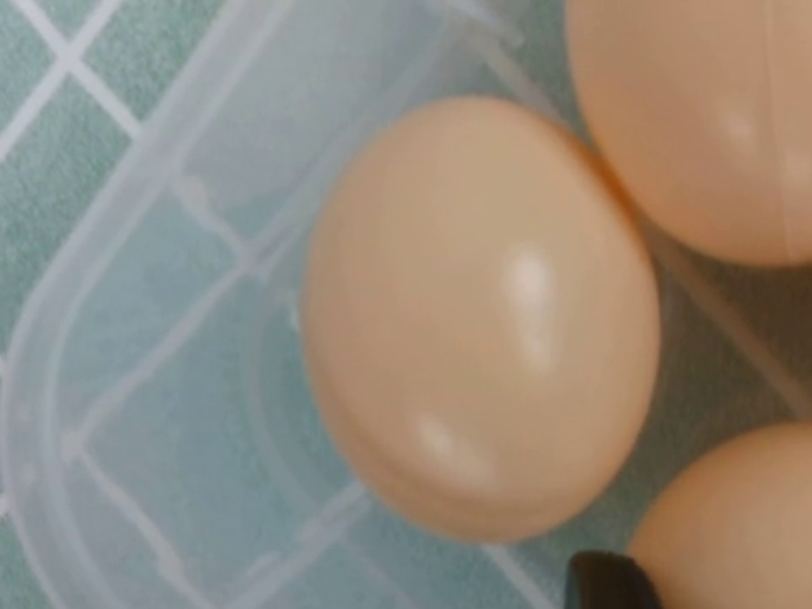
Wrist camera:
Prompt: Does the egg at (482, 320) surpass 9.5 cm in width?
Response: no

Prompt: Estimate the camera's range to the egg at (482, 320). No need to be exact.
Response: 10 cm

